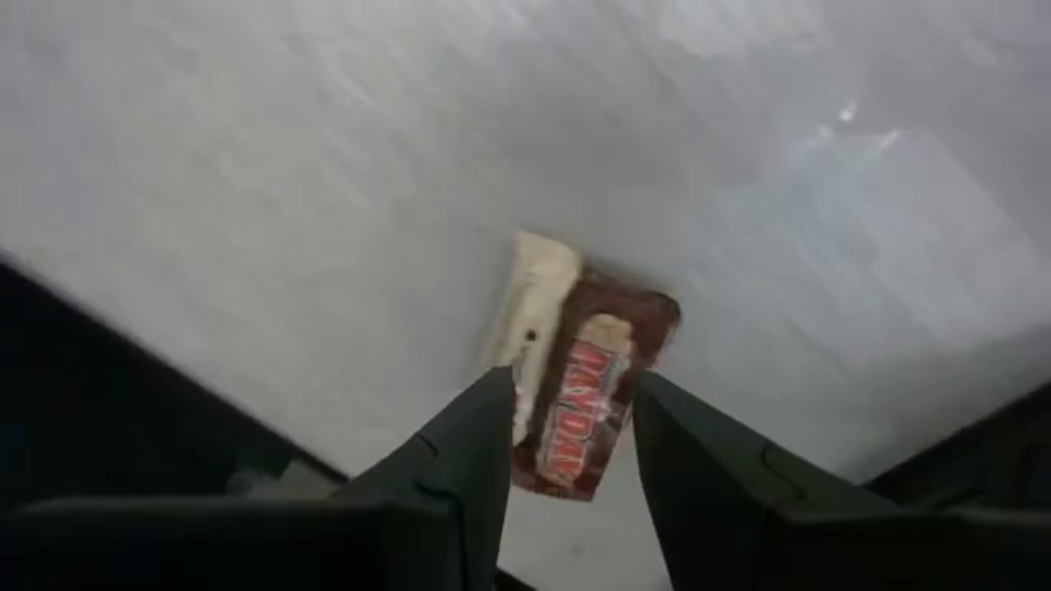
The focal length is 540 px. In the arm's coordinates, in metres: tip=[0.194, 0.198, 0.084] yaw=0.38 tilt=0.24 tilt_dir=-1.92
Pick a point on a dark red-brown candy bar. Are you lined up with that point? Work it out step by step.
Dark red-brown candy bar: pixel (618, 320)
Where the gripper would land: (598, 225)
Offset right in the picture ≈ 0.009 m
Offset up in the picture ≈ -0.028 m
Picture right, in the arm's axes = (cos(yaw), sin(yaw)) = (cos(0.38), sin(0.38)) = (0.929, 0.371)
Picture up, in the arm's axes = (-sin(yaw), cos(yaw)) = (-0.371, 0.929)
Move = offset right · picture right + offset up · picture up = 0.009 · (0.929, 0.371) + (-0.028) · (-0.371, 0.929) = (0.019, -0.023) m
Goal = tip + move = (0.194, 0.198) + (0.019, -0.023) = (0.213, 0.175) m
Distance to move = √(0.019² + (-0.023)²) = 0.030 m
Lined up (within 0.02 m)? 0.030 ≥ 0.02, so no
